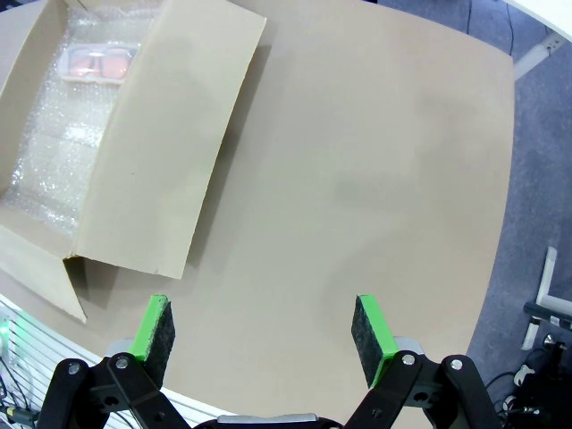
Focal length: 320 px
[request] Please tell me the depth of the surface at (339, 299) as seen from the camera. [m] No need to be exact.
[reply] Approx. 0.37 m
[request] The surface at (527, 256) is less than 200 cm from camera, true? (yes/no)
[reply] Yes
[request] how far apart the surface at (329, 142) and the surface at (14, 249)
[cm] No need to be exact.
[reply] Approx. 43 cm
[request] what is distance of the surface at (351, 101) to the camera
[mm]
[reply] Approx. 377 mm
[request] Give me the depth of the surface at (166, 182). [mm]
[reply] Approx. 331 mm
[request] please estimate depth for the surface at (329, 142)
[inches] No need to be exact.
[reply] Approx. 15 in
